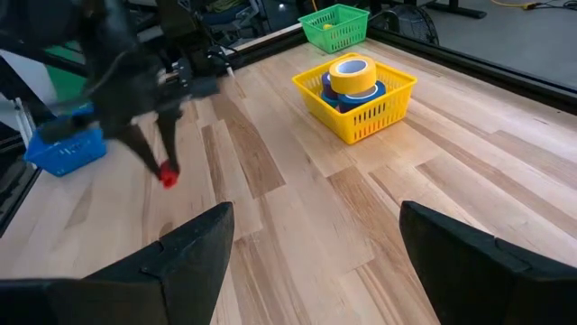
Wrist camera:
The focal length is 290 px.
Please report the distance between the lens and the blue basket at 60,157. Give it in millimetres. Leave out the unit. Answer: 506
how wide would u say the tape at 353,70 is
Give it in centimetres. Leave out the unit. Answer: 6
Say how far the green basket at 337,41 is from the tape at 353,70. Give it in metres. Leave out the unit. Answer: 0.27
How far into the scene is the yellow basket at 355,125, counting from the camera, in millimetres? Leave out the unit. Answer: 356
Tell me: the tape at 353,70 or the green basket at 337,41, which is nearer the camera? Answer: tape
